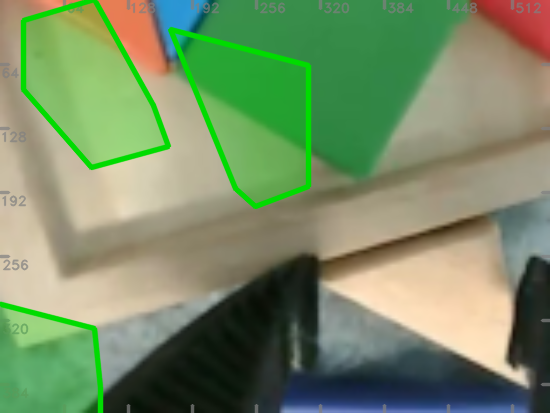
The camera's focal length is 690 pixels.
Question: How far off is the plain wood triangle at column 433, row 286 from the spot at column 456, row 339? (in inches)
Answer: 0.5 in

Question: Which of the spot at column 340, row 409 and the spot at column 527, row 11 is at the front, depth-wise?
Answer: the spot at column 527, row 11

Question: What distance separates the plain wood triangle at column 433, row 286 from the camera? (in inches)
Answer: 4.8 in

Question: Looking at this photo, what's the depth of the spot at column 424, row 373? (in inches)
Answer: 5.4 in

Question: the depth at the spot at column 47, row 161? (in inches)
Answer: 4.6 in

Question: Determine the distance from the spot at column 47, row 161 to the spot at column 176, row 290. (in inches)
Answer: 1.1 in

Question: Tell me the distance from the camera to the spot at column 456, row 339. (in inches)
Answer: 5.0 in

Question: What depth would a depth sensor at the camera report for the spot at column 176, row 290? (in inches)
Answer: 4.6 in

